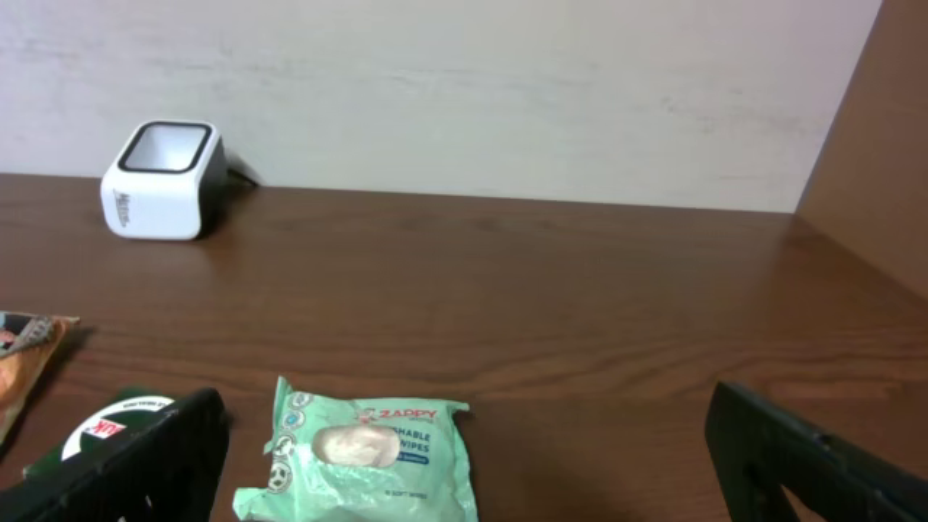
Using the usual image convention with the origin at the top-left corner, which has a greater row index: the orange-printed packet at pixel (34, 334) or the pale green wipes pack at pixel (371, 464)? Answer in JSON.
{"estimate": "the pale green wipes pack"}
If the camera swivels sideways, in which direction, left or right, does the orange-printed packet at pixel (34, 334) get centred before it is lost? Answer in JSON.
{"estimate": "left"}
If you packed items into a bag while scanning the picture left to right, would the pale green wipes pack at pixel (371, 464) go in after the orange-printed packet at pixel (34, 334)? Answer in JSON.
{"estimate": "yes"}
